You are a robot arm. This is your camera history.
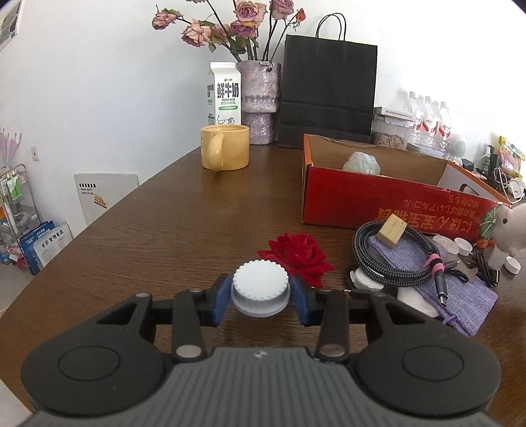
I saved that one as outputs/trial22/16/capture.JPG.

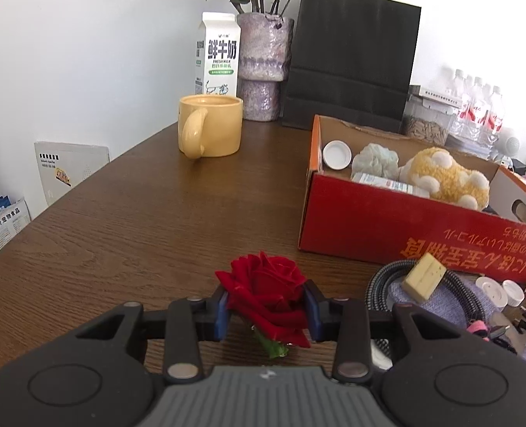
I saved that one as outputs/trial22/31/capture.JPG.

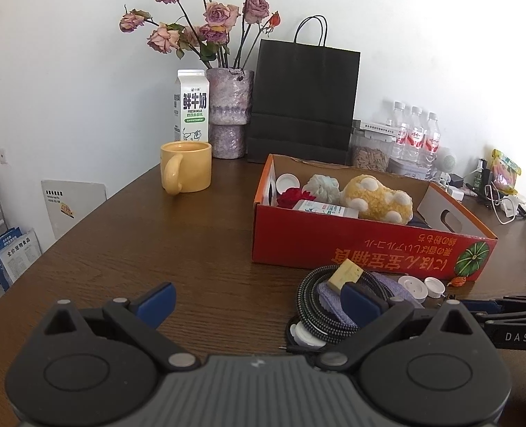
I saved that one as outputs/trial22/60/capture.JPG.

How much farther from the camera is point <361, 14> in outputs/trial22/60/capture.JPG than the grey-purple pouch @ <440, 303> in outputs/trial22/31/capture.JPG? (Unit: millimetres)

380 millimetres

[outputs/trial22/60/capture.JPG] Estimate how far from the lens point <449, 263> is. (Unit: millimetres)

257 millimetres

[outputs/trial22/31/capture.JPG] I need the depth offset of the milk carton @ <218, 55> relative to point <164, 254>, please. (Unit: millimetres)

276 millimetres

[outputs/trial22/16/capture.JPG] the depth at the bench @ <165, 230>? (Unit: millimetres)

266 millimetres

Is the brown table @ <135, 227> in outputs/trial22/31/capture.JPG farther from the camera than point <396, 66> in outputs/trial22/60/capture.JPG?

no

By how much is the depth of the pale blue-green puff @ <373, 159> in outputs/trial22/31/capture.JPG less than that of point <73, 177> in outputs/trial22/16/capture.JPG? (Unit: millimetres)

599 millimetres

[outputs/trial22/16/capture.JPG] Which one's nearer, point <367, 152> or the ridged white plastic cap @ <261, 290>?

the ridged white plastic cap @ <261, 290>

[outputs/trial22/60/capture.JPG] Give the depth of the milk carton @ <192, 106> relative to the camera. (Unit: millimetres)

558 millimetres

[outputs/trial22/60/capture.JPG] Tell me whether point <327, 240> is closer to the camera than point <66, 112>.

yes

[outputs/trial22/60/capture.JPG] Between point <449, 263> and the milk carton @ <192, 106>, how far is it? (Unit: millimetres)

590 millimetres

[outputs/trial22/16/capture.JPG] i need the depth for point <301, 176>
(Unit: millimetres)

438 millimetres

